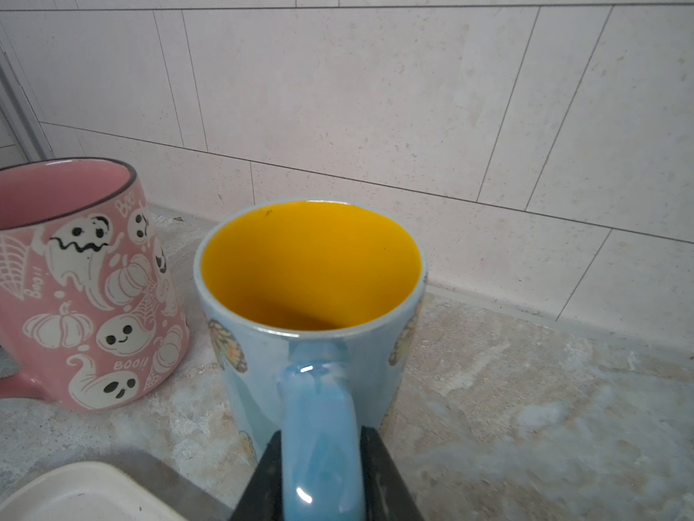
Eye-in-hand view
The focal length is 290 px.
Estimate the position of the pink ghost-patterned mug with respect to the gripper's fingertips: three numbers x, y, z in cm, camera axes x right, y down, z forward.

(-11.2, -6.4, 2.3)

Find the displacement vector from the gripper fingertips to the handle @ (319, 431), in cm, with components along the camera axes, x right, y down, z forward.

(0.0, -1.7, -2.5)

